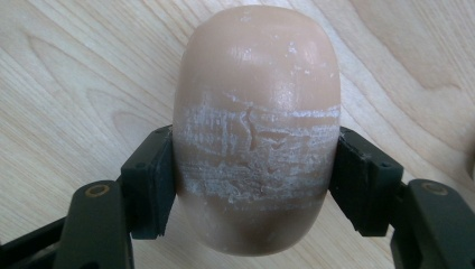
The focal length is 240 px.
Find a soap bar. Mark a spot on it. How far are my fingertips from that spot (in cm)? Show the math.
Where the fingertips would meet: at (256, 148), depth ~ 11.2 cm
Soap bar: at (255, 109), depth ~ 6.0 cm
Ahead = object depth - fingertip depth = 6.0 - 11.2 = -5.2 cm
Right of the fingertips ~ -0.4 cm
Down from the fingertips ~ -1.3 cm
Total distance = sqrt(ahead**2 + right**2 + down**2) = sqrt((-5.2)**2 + (-0.4)**2 + (-1.3)**2) = 5.4 cm
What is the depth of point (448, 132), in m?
0.12
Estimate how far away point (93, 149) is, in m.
0.12
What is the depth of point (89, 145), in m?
0.12
